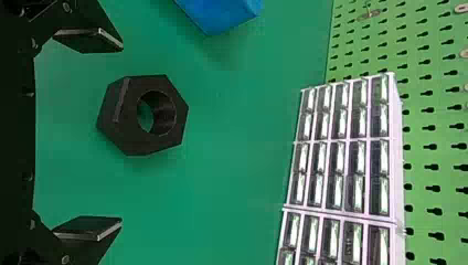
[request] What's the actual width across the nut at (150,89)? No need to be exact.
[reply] 10 centimetres
